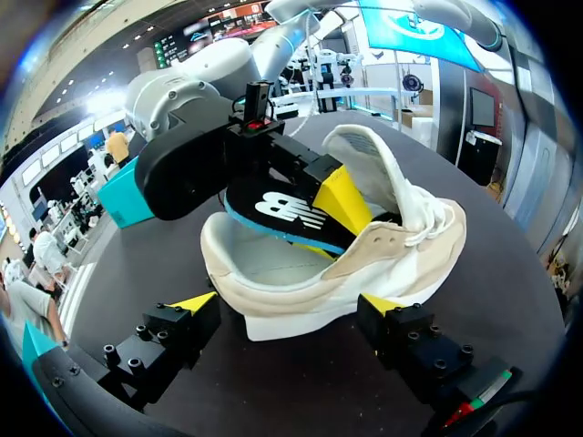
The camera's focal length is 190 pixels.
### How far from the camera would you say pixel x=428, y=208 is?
12.7 cm

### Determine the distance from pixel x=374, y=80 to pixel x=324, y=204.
484.1 cm

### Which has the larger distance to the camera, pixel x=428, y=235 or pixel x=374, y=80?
Pixel x=374, y=80

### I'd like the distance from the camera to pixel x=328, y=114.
84.2 cm

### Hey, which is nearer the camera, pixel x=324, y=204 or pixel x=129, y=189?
Pixel x=324, y=204

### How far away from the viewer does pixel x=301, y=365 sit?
14.2 cm

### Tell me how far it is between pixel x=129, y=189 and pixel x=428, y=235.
55.4 cm

